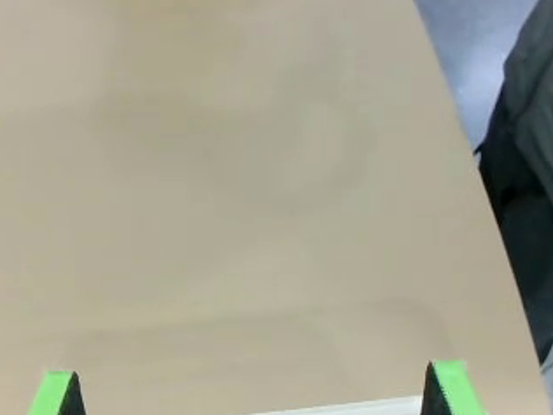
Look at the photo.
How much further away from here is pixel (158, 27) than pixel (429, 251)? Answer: 5.5 inches
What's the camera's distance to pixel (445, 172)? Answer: 24.1 inches
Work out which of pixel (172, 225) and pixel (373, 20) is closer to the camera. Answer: pixel (172, 225)
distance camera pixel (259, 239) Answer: 22.7 inches
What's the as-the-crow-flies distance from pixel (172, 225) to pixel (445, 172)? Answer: 10.5 inches
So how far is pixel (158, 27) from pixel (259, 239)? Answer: 11.7 inches
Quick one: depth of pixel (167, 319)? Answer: 21.2 inches
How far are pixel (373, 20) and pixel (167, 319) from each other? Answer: 16.3 inches
